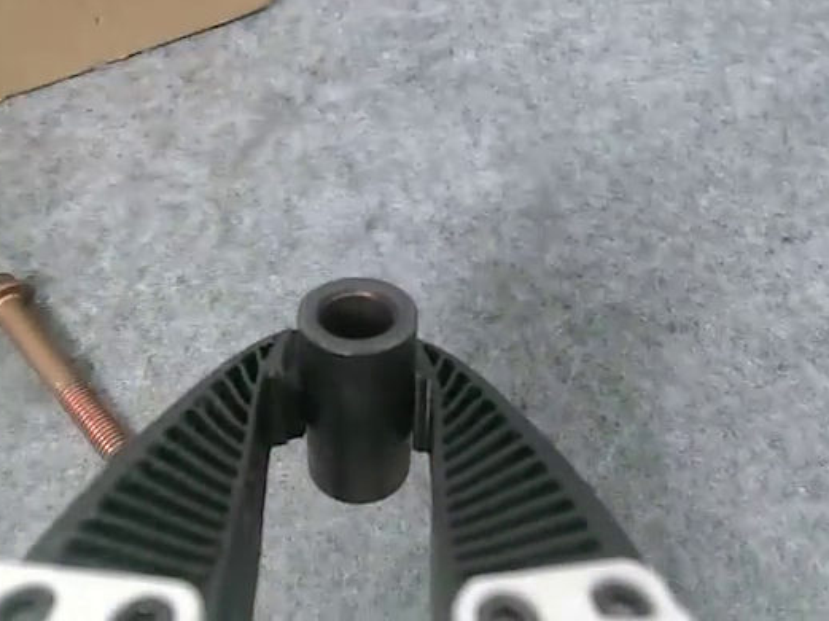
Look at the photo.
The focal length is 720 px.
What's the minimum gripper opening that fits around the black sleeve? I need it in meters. Approximately 0.021 m
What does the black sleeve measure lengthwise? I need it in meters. Approximately 0.041 m
